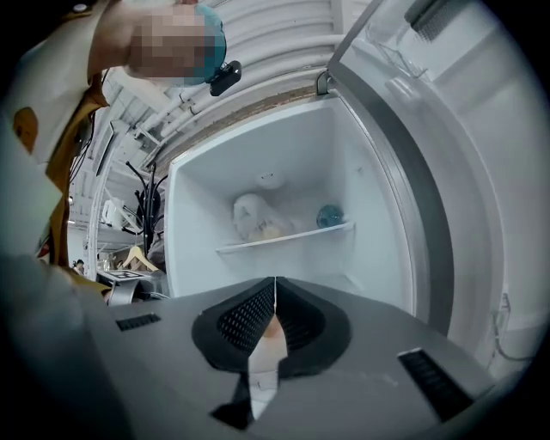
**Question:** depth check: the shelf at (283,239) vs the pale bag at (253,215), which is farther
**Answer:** The pale bag

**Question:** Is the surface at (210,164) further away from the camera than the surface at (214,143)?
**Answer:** Yes

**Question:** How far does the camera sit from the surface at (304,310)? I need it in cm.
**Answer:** 6.7 centimetres

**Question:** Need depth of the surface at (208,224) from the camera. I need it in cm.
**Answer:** 38.4 centimetres

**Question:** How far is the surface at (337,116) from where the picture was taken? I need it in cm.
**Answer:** 20.6 centimetres

